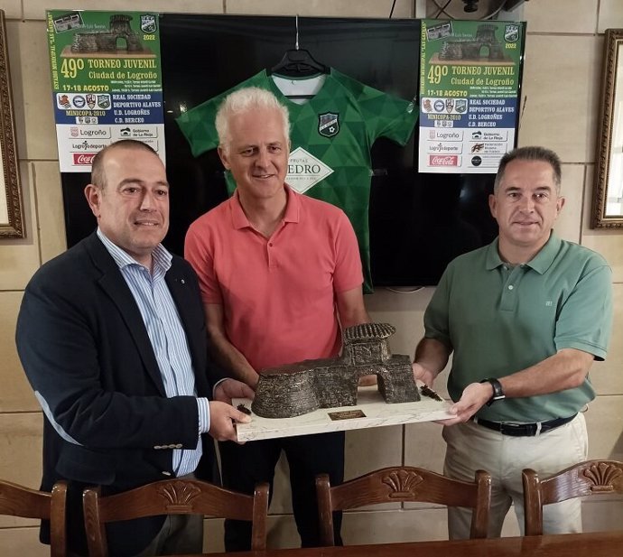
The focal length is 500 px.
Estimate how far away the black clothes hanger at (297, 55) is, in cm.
198.9
